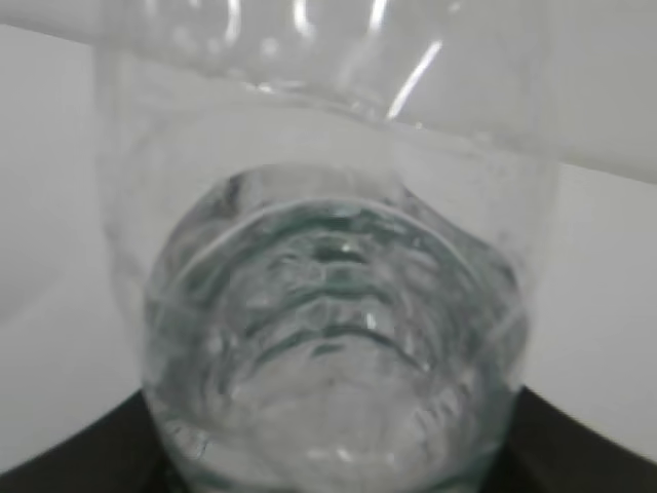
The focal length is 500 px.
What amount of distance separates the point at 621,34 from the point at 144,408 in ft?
1.27

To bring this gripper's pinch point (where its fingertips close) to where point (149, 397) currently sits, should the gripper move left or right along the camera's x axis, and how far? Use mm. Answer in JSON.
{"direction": "left", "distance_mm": 30}

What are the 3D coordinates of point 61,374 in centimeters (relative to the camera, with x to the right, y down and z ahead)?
(-11.0, 5.9, 20.7)

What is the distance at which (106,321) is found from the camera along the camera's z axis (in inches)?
9.09

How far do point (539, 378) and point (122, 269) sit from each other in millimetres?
207

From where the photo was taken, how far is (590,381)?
0.23 meters

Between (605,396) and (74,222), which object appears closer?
(605,396)

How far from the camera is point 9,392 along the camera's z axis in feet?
0.65

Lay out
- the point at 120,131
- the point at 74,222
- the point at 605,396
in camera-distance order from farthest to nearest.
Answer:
the point at 120,131, the point at 74,222, the point at 605,396

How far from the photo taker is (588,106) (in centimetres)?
38.5

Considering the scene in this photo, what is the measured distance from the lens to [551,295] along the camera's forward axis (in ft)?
0.91

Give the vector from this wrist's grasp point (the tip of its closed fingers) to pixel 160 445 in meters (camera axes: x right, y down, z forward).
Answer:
(-0.022, 0.004, -0.052)

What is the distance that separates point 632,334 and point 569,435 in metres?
0.22

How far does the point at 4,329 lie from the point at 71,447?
0.19m

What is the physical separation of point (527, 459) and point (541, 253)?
26.3cm

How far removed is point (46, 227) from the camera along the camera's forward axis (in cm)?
28.0

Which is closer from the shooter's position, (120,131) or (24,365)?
(24,365)

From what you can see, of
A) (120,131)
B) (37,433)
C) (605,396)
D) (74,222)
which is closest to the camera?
(37,433)

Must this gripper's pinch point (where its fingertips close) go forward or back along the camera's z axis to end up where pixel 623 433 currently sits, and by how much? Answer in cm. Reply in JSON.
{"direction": "forward", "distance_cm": 8.9}

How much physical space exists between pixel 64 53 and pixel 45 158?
0.651 feet

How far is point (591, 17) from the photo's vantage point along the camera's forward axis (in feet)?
1.15

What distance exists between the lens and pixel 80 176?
1.062 ft

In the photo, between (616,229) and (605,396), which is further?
(616,229)

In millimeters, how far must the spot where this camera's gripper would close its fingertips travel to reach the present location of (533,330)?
170

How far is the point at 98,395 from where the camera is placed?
0.20m

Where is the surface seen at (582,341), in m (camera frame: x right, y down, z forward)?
(0.124, 0.056, 0.250)

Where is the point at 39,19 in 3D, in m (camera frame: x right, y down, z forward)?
(-0.290, -0.208, 0.505)
